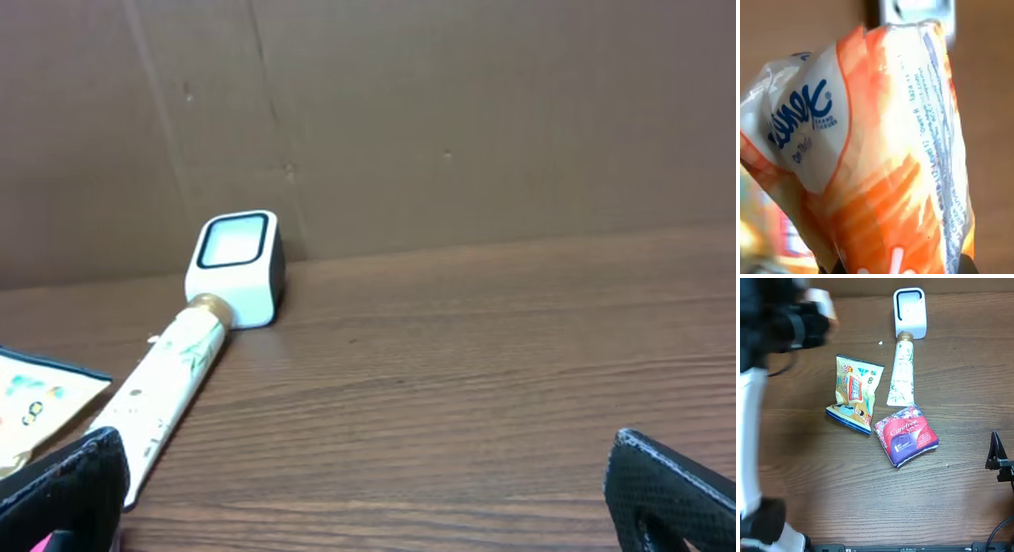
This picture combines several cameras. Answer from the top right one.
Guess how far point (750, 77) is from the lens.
0.445 m
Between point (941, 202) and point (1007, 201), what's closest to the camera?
point (941, 202)
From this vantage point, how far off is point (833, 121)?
0.071 m
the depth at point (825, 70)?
0.072 m
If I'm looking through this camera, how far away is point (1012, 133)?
0.535 m
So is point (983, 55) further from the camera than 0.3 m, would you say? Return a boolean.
true
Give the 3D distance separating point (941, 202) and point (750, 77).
0.407 m
